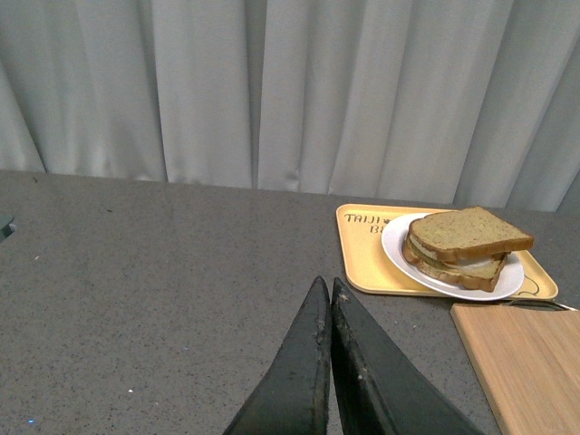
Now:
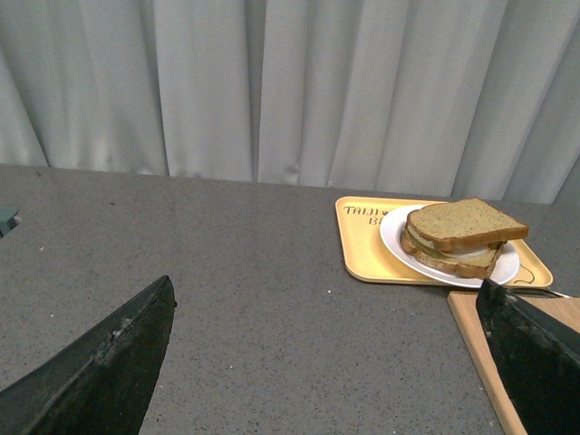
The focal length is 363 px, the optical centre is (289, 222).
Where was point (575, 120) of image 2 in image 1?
[579, 127]
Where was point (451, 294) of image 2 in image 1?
[455, 306]
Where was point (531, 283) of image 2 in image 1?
[536, 294]
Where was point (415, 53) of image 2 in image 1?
[417, 60]
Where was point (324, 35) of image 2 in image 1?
[325, 41]
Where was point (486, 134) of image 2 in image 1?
[489, 141]
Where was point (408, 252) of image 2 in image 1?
[410, 262]
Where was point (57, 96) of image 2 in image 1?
[54, 101]
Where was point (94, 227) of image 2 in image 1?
[91, 235]
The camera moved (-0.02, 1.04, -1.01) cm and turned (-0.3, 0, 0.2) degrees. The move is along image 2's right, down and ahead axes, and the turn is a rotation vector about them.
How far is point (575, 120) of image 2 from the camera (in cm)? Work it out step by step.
Same point in image 1: (579, 127)
Lens distortion: small
Without the rotation = (579, 127) rotated by (0.3, 0, -0.2) degrees = (579, 124)
Shift in x = 579 - 575 = 4 px, too small to triangulate
Estimated depth ≈ 65.5 cm
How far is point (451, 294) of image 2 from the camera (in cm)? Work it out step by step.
Same point in image 1: (455, 306)
Lens distortion: small
Without the rotation = (455, 306) rotated by (0.3, 0, -0.2) degrees = (455, 303)
Shift in y = 303 - 294 = 9 px, too small to triangulate
Estimated depth ≈ 48.1 cm
